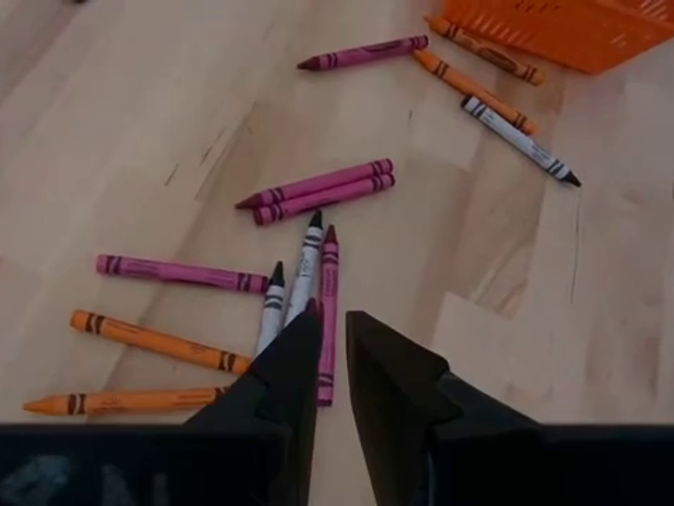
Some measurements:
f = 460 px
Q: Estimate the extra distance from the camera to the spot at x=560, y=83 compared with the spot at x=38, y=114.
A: 11.6 centimetres.
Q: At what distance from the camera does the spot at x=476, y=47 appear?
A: 31.4 centimetres.
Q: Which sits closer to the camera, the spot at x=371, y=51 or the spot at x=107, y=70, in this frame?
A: The spot at x=107, y=70.
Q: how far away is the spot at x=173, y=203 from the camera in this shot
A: 22.5 centimetres.
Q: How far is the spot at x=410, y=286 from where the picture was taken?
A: 24.9 centimetres.
